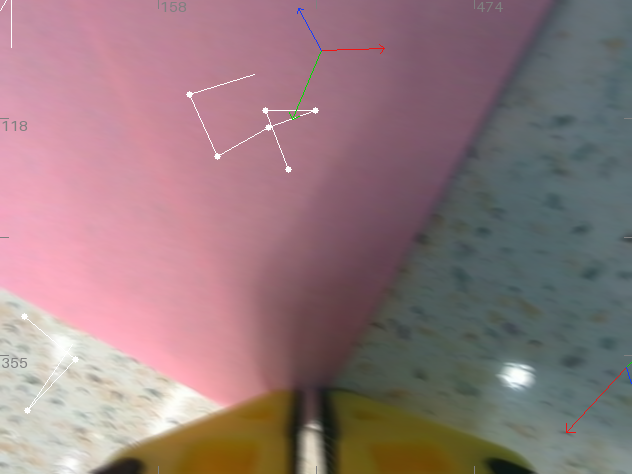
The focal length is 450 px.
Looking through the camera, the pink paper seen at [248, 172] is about 0.078 metres away.
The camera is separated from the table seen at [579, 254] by 0.069 metres.
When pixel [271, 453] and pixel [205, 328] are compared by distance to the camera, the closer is pixel [271, 453].
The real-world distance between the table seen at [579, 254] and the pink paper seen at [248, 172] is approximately 0.055 metres.
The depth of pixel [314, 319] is 0.085 metres.
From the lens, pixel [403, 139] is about 0.069 metres away.
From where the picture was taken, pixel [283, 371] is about 0.091 metres away.
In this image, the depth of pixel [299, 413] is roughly 0.082 metres.
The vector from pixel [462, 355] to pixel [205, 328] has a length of 0.051 metres.
